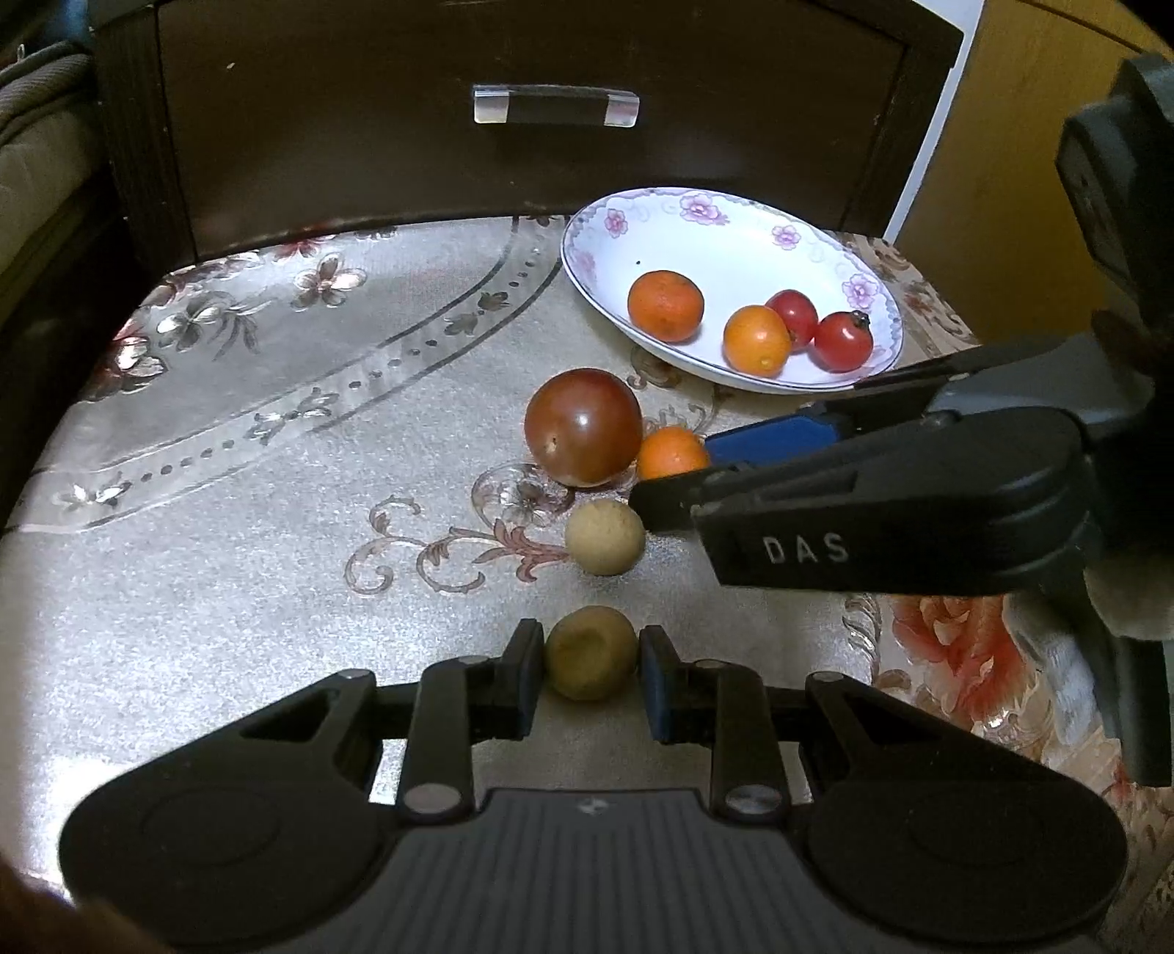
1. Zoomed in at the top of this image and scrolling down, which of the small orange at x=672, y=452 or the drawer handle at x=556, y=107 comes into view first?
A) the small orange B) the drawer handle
B) the drawer handle
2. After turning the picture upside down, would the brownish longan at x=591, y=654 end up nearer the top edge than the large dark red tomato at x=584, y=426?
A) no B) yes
B) yes
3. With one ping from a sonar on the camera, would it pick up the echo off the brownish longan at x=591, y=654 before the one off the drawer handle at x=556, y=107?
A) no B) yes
B) yes
